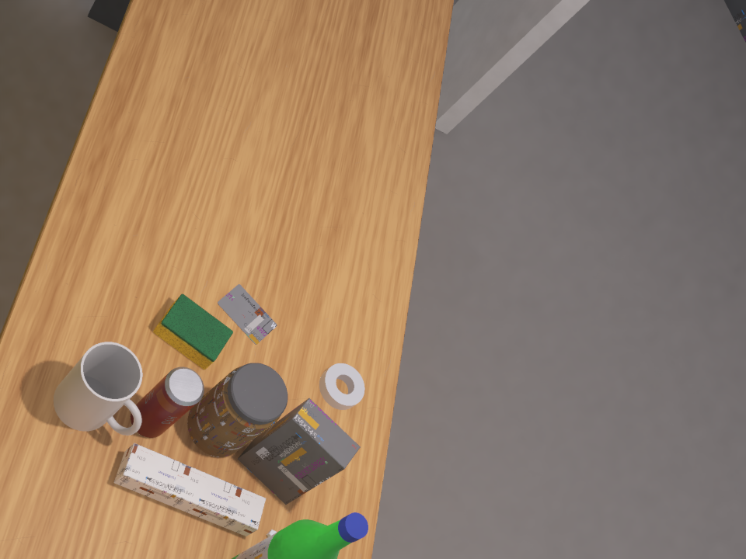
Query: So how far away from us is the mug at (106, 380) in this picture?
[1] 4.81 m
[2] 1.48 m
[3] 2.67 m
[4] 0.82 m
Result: [2]
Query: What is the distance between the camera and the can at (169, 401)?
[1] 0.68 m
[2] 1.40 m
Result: [2]
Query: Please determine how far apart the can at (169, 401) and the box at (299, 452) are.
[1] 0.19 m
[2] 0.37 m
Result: [1]
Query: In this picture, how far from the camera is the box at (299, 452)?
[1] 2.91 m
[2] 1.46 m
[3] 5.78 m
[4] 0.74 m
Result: [2]
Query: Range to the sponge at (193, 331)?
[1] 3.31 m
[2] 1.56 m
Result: [2]
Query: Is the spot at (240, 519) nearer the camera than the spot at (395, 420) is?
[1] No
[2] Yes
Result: [2]
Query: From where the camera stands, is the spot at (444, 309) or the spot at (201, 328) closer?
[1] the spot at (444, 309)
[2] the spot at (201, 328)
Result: [2]
